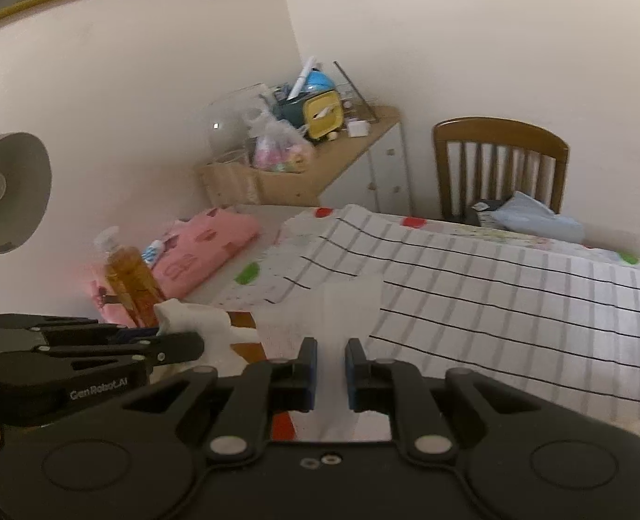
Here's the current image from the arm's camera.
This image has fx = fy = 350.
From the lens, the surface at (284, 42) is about 1.063 m away.
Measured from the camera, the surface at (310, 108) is 0.937 m away.
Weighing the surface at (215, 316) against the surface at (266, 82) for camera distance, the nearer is the surface at (215, 316).
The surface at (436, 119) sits 1.075 m from the camera.
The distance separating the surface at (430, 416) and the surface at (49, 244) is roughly 0.778 m.
